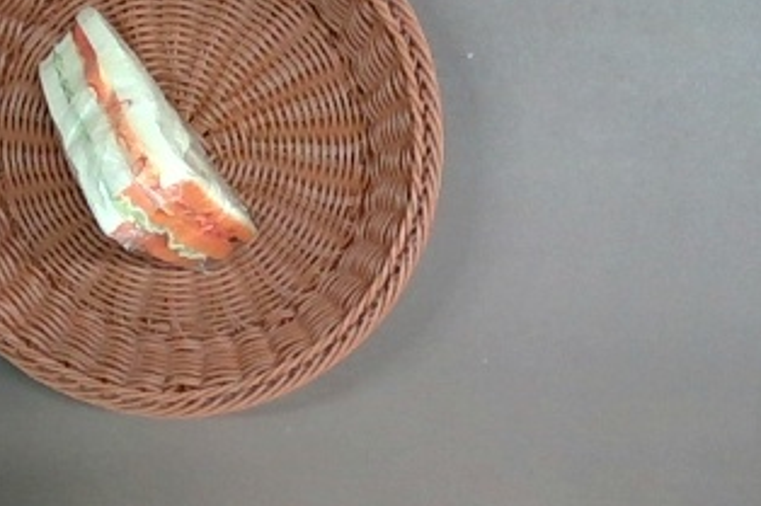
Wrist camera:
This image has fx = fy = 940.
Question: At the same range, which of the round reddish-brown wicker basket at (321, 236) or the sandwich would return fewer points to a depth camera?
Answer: the sandwich

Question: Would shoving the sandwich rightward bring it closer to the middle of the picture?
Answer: yes

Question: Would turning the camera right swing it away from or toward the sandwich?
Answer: away from

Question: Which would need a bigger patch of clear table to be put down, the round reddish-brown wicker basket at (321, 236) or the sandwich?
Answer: the round reddish-brown wicker basket

